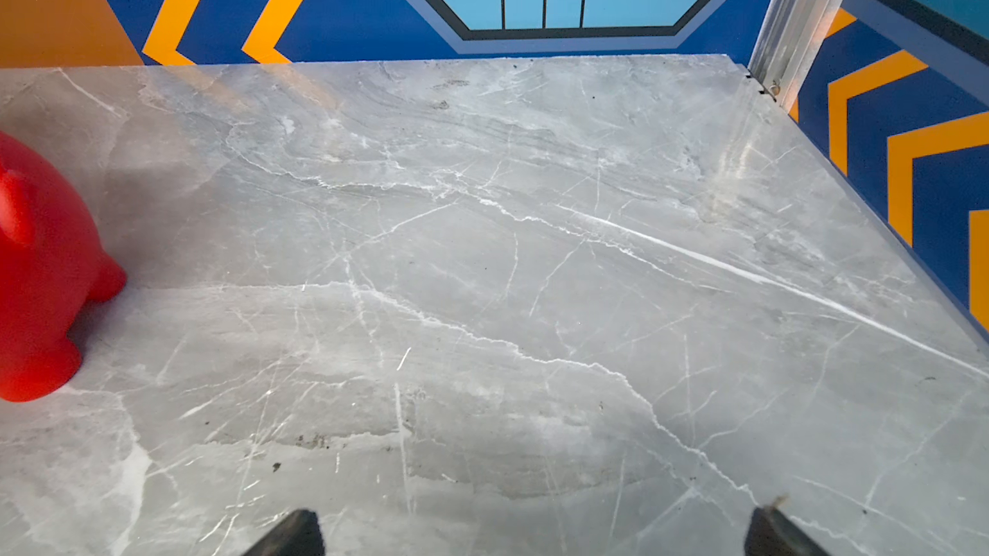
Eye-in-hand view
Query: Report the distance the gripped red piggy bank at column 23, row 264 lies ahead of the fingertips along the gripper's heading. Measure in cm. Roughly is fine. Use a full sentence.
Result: For the fingertips to be even with the gripped red piggy bank at column 23, row 264, the arm must advance 8 cm.
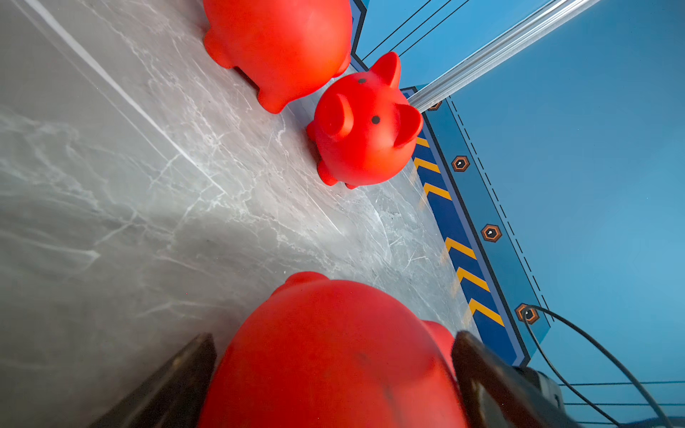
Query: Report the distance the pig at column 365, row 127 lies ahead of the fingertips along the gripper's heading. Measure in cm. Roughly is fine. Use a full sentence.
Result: For the fingertips to be even with the pig at column 365, row 127, the arm must advance 15 cm.
